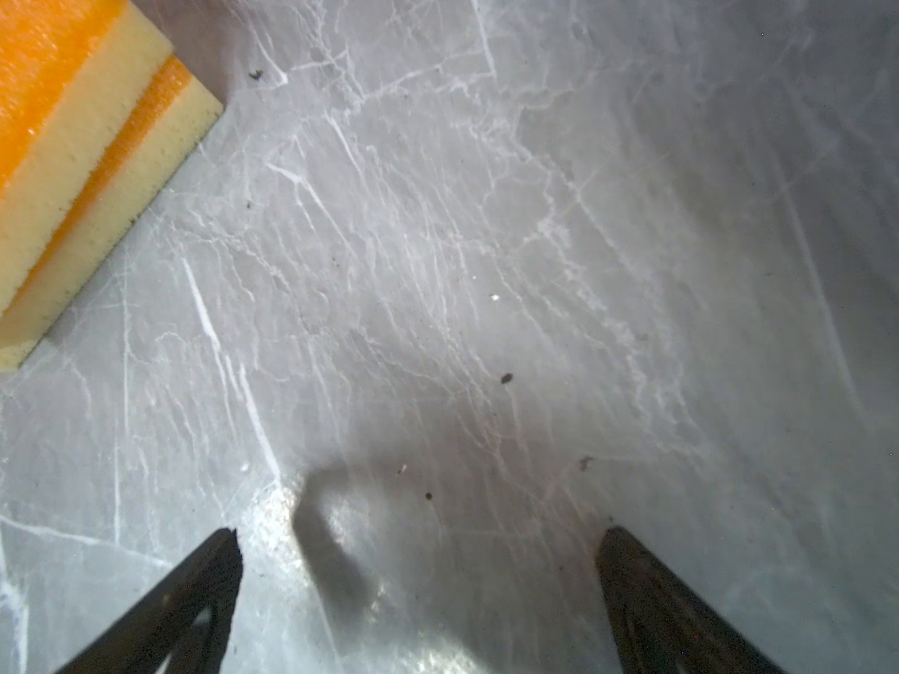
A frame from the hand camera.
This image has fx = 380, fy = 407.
gripper-frame in-plane fingertip move to the orange-topped rectangular foam sponge at (18, 79)	left: 10 cm, up: 10 cm
end effector to the orange-topped rectangular foam sponge at (18, 79) axial	5 cm
